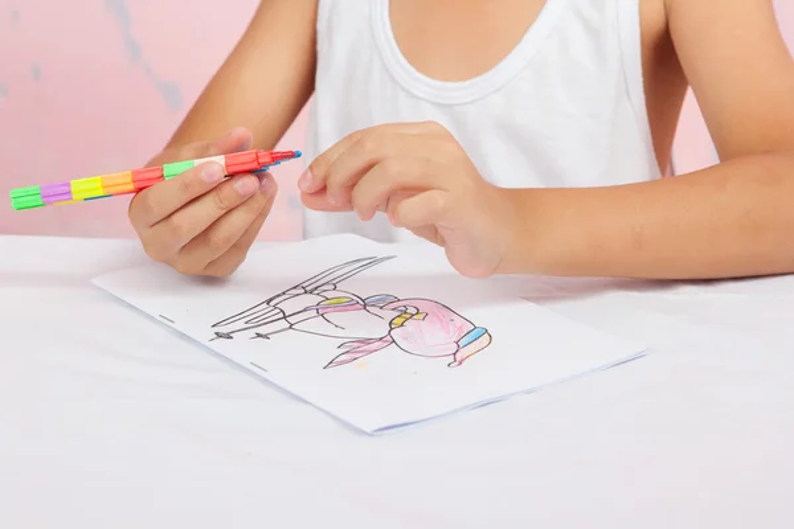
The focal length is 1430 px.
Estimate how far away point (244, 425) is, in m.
0.651
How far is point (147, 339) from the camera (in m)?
0.752
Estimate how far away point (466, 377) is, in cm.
69.6
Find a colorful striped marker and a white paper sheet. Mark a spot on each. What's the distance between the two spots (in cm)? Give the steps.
Colorful striped marker: at (139, 179), depth ≈ 81.1 cm
White paper sheet: at (372, 331), depth ≈ 75.6 cm
Offset across the image ≈ 15.7 cm
Depth offset = 81.1 − 75.6 = 5.5 cm
Distance = √(offset across the image² + depth offset²) = √(15.7² + 5.5²) = 16.6 cm
